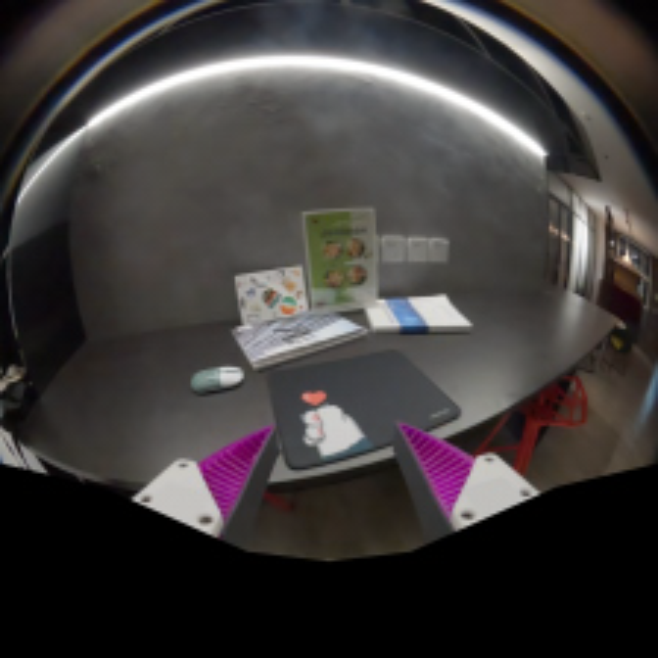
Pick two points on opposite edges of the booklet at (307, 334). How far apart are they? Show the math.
Physical span ≈ 30.3 cm
Edge pixels: (240, 351), (352, 323)
Apparent span = √((352 - 240)² + (351 - 323)²) = 115 px
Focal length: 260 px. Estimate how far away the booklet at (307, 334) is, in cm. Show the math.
Distance from the camera = focal length × physical span / apparent span = 260 × 30.3 / 115 = 68.5 cm
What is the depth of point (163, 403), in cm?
40.2
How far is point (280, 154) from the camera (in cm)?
63.9
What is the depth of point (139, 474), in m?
0.244
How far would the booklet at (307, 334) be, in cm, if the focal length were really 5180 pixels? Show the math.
Distance from the camera = focal length × physical span / apparent span = 5180 × 30.3 / 115 = 1364.8 cm
